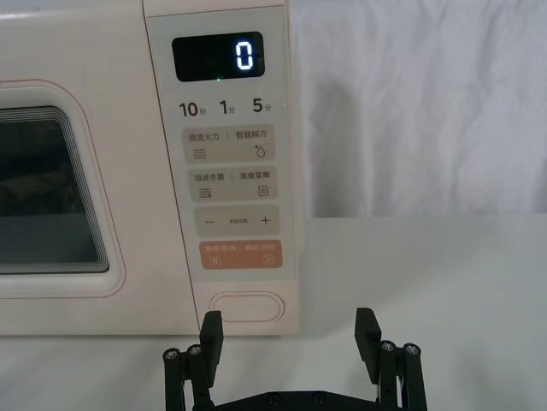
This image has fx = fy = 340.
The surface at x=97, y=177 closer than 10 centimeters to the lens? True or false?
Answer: false
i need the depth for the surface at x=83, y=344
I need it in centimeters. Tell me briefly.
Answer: Approximately 28.8 centimeters.
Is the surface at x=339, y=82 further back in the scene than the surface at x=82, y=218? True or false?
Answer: true
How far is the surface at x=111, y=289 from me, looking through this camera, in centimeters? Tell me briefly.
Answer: 26.3 centimeters.
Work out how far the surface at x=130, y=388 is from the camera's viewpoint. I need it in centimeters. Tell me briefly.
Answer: About 24.6 centimeters.
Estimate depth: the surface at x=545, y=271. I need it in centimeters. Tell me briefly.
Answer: Somewhere near 35.1 centimeters.
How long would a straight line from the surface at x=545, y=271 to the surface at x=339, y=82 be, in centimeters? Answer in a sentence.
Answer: The distance is about 35.4 centimeters.
